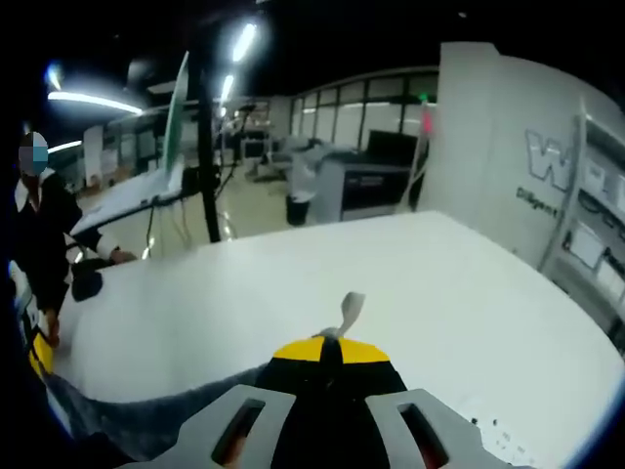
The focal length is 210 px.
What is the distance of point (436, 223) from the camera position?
0.62m

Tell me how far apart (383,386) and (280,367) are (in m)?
0.04

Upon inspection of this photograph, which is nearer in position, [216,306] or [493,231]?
[216,306]

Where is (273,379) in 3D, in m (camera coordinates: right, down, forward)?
(-0.019, 0.050, 0.063)

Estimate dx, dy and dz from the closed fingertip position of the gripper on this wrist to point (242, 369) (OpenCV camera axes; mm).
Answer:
(-100, 77, 49)

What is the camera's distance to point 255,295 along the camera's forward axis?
278 mm

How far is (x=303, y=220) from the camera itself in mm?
2168

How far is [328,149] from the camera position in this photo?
6.662 feet

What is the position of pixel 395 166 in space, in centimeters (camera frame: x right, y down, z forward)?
(77.2, -86.4, 209.4)

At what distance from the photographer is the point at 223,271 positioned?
31.3 cm

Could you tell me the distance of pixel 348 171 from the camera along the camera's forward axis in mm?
1847

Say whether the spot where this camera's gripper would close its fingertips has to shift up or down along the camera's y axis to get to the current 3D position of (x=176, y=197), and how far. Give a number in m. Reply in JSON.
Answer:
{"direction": "up", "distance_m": 0.138}

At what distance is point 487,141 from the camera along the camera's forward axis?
57.17 inches

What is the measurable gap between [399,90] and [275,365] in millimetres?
3953

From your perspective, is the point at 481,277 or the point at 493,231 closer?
the point at 481,277

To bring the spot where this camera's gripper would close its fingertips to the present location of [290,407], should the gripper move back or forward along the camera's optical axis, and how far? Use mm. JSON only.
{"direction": "back", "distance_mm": 79}

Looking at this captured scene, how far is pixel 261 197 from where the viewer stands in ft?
9.80

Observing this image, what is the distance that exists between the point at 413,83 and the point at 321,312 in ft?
12.28

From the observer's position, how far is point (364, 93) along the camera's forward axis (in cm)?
330.0

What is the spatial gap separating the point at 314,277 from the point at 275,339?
5.18 inches

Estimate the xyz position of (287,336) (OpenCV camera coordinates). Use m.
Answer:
(-0.046, 0.109, 0.225)

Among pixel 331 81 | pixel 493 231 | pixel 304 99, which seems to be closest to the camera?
pixel 493 231

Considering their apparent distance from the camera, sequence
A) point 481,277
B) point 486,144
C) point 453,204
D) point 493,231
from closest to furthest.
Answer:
point 481,277 < point 486,144 < point 493,231 < point 453,204

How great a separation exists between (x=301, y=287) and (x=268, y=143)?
450.2cm

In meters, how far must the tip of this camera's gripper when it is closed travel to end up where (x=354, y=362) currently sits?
0.05

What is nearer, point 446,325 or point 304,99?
point 446,325

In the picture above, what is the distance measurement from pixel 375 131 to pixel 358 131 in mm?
699
